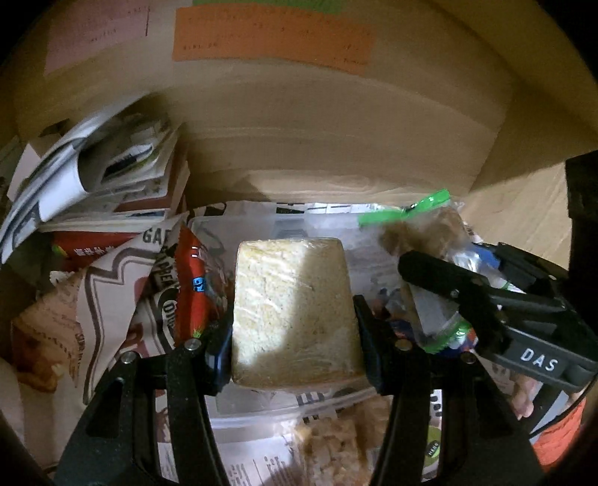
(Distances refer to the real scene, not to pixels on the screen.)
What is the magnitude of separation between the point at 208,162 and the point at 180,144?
0.044 metres

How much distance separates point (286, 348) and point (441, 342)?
99mm

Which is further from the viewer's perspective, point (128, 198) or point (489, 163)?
point (489, 163)

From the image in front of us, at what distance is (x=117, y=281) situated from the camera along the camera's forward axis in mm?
140

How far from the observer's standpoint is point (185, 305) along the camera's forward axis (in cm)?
9.9

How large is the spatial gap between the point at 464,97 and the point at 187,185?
414 millimetres

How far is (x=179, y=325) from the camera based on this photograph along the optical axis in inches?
3.54

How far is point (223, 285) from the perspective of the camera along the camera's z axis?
0.139m

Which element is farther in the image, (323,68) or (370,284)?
(370,284)

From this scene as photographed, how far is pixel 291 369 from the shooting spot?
0.256ft

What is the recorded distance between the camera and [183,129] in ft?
0.666

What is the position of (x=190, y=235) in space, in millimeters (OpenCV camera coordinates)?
(-67, -4, 131)

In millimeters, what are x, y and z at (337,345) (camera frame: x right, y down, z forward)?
(16, 42, 86)

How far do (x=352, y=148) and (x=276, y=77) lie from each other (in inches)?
5.23

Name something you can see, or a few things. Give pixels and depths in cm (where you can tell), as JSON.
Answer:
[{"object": "red snack packet", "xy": [194, 284], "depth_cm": 11.1}, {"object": "clear plastic container", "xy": [262, 411]}, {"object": "pale yellow wrapped snack block", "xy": [292, 310], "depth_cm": 9.4}, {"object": "cookie bag", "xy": [422, 239], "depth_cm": 13.8}]

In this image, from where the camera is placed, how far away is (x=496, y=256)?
116 millimetres

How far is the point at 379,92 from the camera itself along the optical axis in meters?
0.218

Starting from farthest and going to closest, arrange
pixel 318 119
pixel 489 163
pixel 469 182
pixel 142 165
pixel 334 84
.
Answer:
pixel 469 182 → pixel 489 163 → pixel 318 119 → pixel 334 84 → pixel 142 165
